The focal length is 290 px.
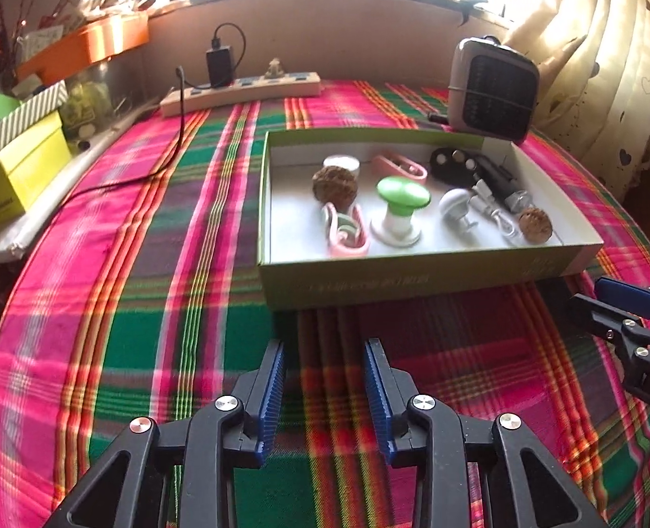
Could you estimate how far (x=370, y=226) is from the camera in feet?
0.616

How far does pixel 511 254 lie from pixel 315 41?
56.7cm

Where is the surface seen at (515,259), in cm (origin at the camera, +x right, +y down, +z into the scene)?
(10.2, -0.3, 13.3)

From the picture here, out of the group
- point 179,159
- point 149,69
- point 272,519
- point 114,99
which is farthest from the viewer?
point 149,69

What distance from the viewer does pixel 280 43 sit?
1.515ft

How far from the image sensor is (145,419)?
6.3cm

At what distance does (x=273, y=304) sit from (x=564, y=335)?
0.178 meters

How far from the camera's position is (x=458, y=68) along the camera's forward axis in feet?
0.846

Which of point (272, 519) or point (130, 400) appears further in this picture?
point (130, 400)

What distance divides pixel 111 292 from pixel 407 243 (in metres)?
0.193

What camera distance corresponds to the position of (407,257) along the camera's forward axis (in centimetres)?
12.1

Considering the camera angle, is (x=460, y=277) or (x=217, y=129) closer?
(x=460, y=277)

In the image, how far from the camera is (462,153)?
0.218 m

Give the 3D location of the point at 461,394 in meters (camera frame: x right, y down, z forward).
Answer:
(0.065, 0.061, 0.117)

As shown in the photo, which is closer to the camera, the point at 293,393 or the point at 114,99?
the point at 293,393

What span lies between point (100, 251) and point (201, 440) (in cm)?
18.9

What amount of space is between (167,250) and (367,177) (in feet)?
0.525

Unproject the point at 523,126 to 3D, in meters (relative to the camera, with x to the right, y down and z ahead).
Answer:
(0.249, -0.175, 0.274)

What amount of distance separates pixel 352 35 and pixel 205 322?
0.596m

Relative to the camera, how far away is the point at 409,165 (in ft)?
0.704

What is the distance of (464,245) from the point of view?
0.179 m

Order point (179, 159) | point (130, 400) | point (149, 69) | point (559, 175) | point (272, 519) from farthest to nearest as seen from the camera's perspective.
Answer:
point (149, 69), point (559, 175), point (179, 159), point (130, 400), point (272, 519)

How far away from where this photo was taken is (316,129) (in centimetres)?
21.5
